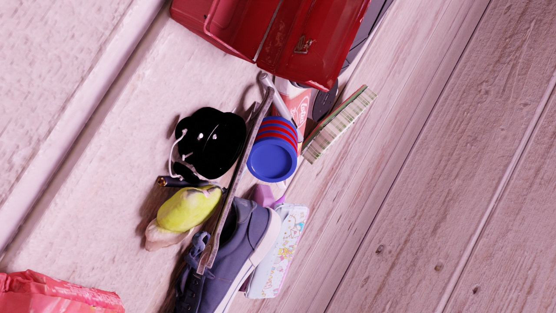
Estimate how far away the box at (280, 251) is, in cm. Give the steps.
Edges: (267, 185), (250, 298)
Actual size across the line of sight ≈ 21.7 cm
Size in the image = √((267 - 250)² + (298 - 185)²) = 114 px
Focal length ≈ 400 px
Depth = focal length × actual size / size in the image = 400 × 21.7 / 114 = 76.1 cm
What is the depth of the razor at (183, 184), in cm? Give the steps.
Edges: (156, 180), (226, 188)
Actual size across the line of sight ≈ 9.6 cm
Size in the image = √((226 - 156)² + (188 - 180)²) = 70 px
Depth = focal length × actual size / size in the image = 400 × 9.6 / 70 = 54.9 cm
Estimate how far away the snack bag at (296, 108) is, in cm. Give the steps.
Edges: (311, 88), (302, 135)
Actual size across the line of sight ≈ 8.3 cm
Size in the image = √((311 - 302)² + (135 - 88)²) = 48 px
Depth = focal length × actual size / size in the image = 400 × 8.3 / 48 = 69.2 cm
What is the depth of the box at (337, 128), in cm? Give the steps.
Edges: (370, 89), (303, 157)
Actual size across the line of sight ≈ 20.6 cm
Size in the image = √((370 - 303)² + (157 - 89)²) = 95 px
Depth = focal length × actual size / size in the image = 400 × 20.6 / 95 = 86.7 cm
